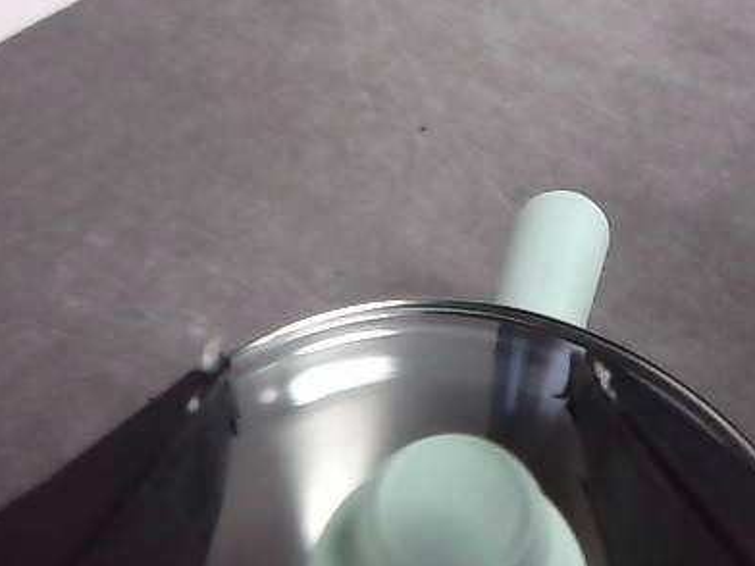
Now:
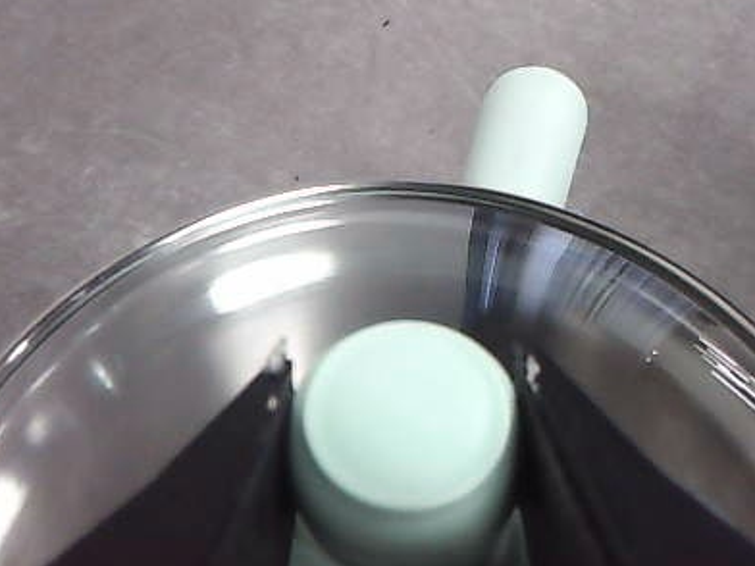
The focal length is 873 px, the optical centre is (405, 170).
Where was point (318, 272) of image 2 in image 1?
[370, 373]
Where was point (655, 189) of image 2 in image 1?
[672, 292]
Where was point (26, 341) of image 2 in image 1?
hidden
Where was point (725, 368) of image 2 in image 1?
hidden
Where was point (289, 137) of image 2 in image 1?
[332, 235]
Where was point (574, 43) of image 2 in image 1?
[597, 151]
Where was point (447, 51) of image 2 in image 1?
[478, 156]
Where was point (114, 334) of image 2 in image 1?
hidden
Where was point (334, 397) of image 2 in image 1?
[397, 484]
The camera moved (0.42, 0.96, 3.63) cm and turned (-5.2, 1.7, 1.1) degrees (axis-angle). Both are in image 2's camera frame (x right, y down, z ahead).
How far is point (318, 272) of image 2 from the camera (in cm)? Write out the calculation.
Same point in image 1: (370, 373)
Lens distortion: small
Without the rotation = (370, 373) rotated by (5.2, -1.7, -1.1) degrees = (348, 292)
Shift in x = 348 - 318 = 30 px
Pixels from centre = 348 - 405 = -57 px
Depth = (focal length * move right - pixels from centre * move ahead) / shift = (873 * 0.42 - (-57) * 3.63) / 30 = (366.66 - (-206.91)) / 30 = 573.57 / 30 = 19.1 cm
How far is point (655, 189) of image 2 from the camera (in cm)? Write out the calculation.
Same point in image 1: (672, 292)
Lens distortion: small
Without the rotation = (672, 292) rotated by (5.2, -1.7, -1.1) degrees = (643, 207)
Shift in y = 207 - 189 = 18 px
Pixels from centre = 207 - 170 = 37 px
Depth = (focal length * move down - pixels from centre * move ahead) / shift = (873 * 0.96 - 37 * 3.63) / 18 = (838.08 - 134.31) / 18 = 703.77 / 18 = 39.1 cm
